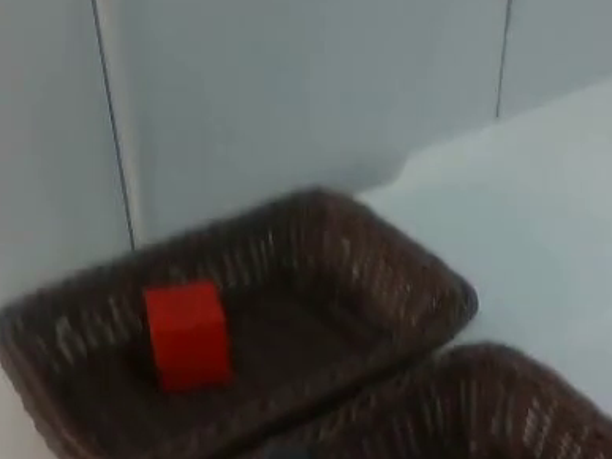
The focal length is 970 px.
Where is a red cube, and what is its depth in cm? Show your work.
Pixel: (184, 314)
Endpoints: (181, 285), (196, 387)
Span in pixels = √((196 − 181)² + (387 − 285)²) = 103 px
Physical span ≈ 6.9 cm
Distance from the camera = focal length × physical span ÷ span in pixels = 970 × 6.9 ÷ 103 = 65.0 cm
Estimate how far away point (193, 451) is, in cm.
54.2
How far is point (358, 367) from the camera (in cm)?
59.1
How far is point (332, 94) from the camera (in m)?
0.834
